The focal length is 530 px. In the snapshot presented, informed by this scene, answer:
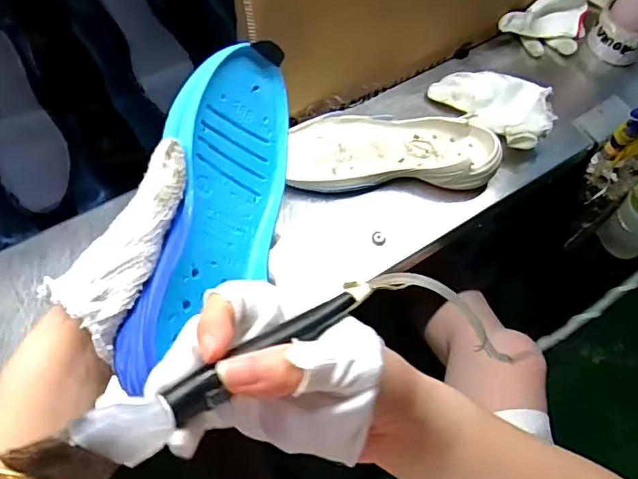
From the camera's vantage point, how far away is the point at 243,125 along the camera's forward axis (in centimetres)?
38.8

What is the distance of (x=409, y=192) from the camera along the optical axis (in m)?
0.657

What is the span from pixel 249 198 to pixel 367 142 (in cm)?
29.1

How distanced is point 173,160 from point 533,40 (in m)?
0.660

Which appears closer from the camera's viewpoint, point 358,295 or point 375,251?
point 358,295

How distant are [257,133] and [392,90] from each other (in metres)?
0.371

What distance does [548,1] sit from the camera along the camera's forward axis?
737 millimetres

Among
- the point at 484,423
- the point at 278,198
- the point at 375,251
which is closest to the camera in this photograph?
the point at 484,423

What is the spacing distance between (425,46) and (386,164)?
0.197 metres

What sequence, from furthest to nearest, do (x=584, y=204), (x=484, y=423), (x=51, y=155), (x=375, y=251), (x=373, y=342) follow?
(x=584, y=204), (x=51, y=155), (x=375, y=251), (x=484, y=423), (x=373, y=342)

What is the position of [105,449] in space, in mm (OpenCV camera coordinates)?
(-77, 76, 203)

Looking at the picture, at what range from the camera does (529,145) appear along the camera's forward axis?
0.644 meters

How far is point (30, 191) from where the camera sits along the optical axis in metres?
0.657

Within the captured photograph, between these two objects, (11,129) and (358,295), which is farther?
(11,129)

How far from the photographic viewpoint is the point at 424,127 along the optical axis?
656mm

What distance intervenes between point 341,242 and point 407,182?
0.399 ft

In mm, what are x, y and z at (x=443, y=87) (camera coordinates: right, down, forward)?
(168, -205, 694)

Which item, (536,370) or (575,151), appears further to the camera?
(575,151)

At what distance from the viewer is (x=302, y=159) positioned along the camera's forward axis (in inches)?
25.13

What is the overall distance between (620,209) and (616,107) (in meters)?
0.152

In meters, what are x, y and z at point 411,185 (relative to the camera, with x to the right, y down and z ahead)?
(0.117, -0.068, 0.655)

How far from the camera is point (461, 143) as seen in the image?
0.650 meters

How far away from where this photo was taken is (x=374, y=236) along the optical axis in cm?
61.7
